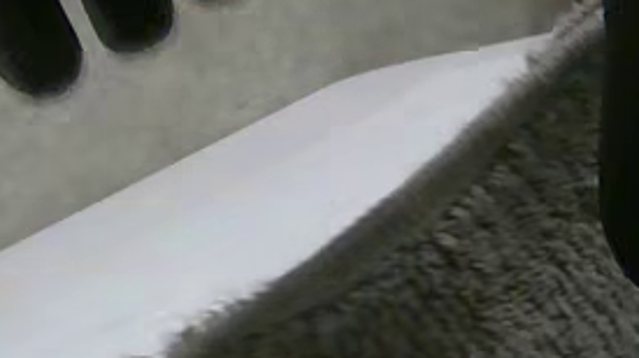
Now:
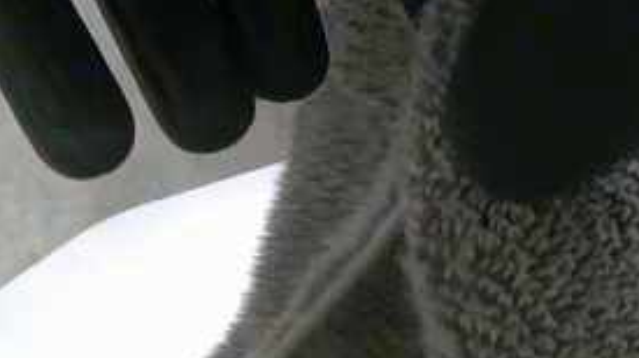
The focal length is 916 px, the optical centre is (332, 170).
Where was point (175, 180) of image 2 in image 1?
[424, 41]
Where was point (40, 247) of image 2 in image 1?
[289, 93]
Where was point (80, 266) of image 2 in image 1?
[329, 112]
